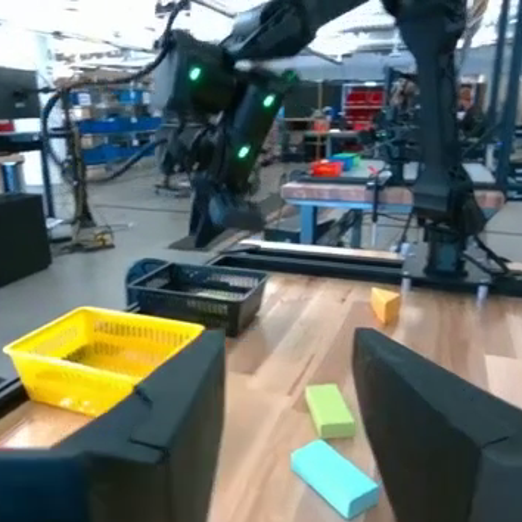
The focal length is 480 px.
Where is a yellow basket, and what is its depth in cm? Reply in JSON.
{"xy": [93, 341], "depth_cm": 52.1}
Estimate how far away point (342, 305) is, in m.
0.67
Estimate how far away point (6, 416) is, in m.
0.42
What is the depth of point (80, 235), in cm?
447.5
